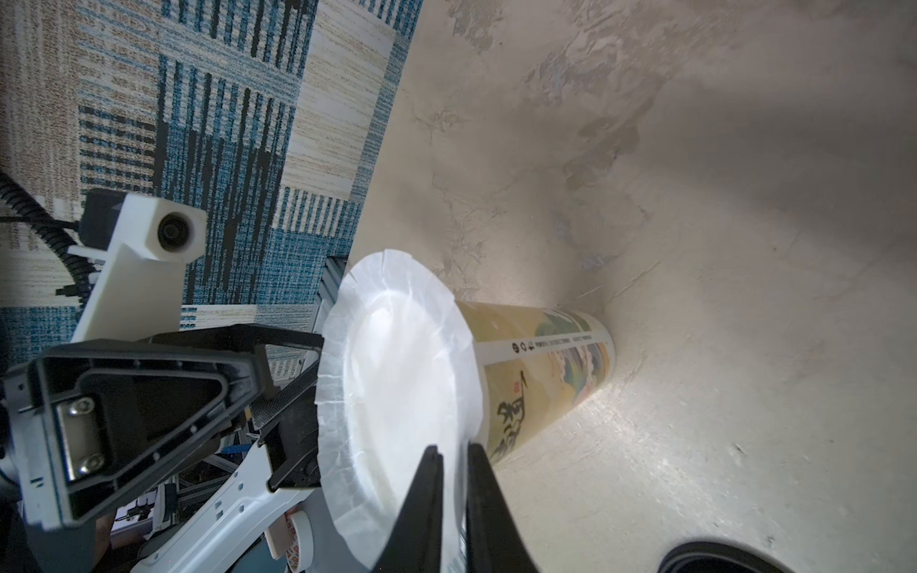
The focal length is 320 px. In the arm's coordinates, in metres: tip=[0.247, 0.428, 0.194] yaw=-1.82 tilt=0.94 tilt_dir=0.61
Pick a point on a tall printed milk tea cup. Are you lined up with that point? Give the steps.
Tall printed milk tea cup: pixel (541, 362)
Spot straight below the gripper: (648, 382)
Gap right in the picture ~ -0.014 m
Gap up in the picture ~ 0.020 m
Picture right, in the arm's axes = (cos(yaw), sin(yaw)) = (cos(-1.82), sin(-1.82)) = (-0.247, -0.969)
Picture up, in the arm's axes = (-sin(yaw), cos(yaw)) = (0.969, -0.247)
Move = gap right * picture right + gap up * picture up = -0.014 * (-0.247, -0.969) + 0.020 * (0.969, -0.247) = (0.023, 0.009) m
Target = tip + move = (0.247, 0.428) + (0.023, 0.009) = (0.270, 0.437) m
Distance to move = sqrt(0.023**2 + 0.009**2) = 0.025 m
Lined up (within 0.02 m)? 0.025 >= 0.02, so no
